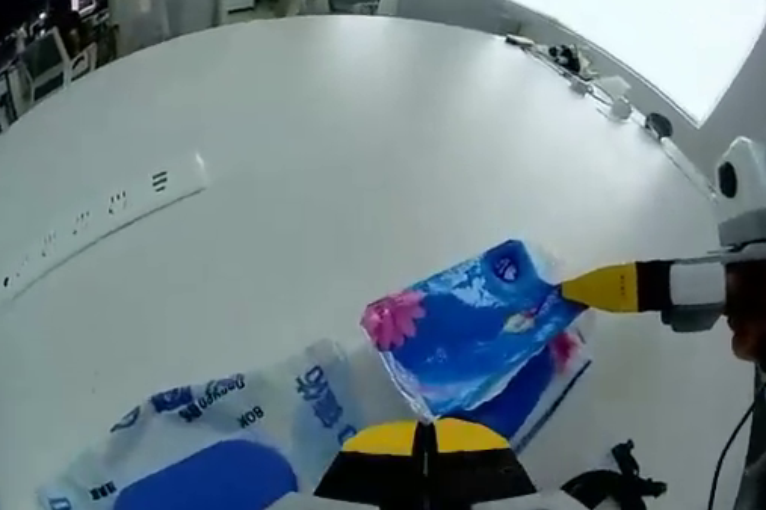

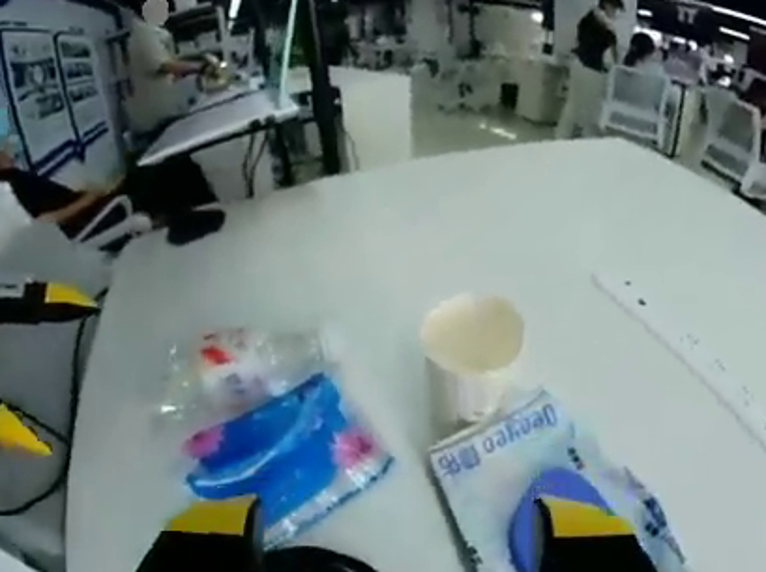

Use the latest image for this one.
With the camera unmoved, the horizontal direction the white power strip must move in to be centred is left.
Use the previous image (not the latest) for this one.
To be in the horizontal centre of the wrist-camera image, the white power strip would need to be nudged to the right.
